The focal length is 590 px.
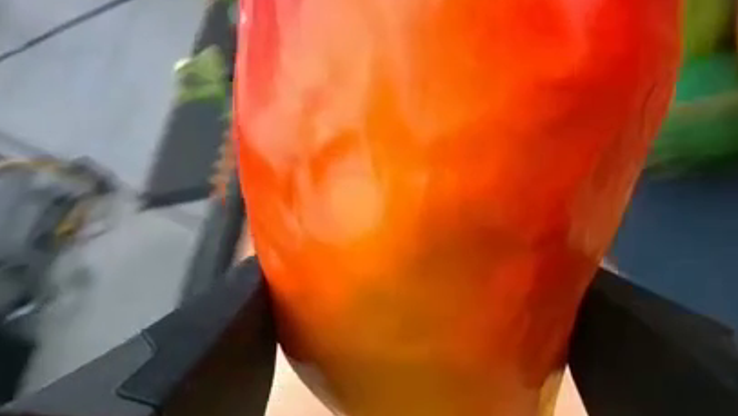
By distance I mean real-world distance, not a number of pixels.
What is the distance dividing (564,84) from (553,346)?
0.139ft

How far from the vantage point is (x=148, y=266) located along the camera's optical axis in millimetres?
2151

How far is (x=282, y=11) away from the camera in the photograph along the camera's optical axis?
6.8 centimetres

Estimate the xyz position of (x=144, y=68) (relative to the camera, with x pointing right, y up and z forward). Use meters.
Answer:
(-1.106, 0.691, 2.879)

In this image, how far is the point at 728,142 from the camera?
1.072 ft

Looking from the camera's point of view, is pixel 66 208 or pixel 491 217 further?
pixel 66 208

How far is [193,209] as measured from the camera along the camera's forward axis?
215.5 cm

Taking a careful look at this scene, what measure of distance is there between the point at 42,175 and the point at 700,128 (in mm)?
3135

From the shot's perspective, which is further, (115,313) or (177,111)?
(177,111)

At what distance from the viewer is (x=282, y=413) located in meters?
0.48

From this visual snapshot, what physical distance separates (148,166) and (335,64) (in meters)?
2.56

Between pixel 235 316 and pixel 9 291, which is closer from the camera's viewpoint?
pixel 235 316

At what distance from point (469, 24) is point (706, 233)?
0.35 m

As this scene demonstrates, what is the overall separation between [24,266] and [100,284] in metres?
0.49

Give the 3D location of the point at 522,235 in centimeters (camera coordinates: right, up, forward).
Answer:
(1.8, -0.3, 7.0)

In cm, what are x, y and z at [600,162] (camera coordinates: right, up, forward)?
(2.7, 0.5, 6.8)

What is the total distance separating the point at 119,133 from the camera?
272.2 centimetres

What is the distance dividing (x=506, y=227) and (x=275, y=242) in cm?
3.2

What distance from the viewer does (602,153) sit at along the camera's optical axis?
0.222 ft

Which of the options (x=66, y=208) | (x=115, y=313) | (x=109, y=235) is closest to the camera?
(x=115, y=313)

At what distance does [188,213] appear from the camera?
2.16 metres

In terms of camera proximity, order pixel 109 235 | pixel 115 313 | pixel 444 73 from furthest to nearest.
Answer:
pixel 109 235
pixel 115 313
pixel 444 73

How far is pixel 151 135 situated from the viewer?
255.1cm
